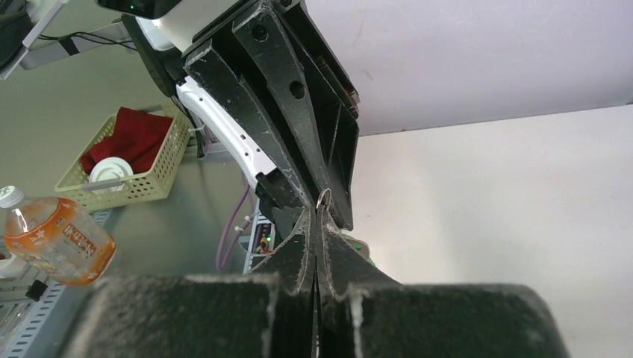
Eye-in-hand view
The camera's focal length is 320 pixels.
Question: Who is nearer to the camera, the point at <192, 33> or the point at <121, 197>? Return JSON.
Answer: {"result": "point at <192, 33>"}

Question: Give the depth of the point at <460, 263> relative to the camera. Report lengths in centimeters. Return JSON.
Answer: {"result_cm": 48.6}

Question: Along the viewing direction, how far away is the point at <237, 171> (centimeters)? Return JSON.
Answer: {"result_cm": 72.1}

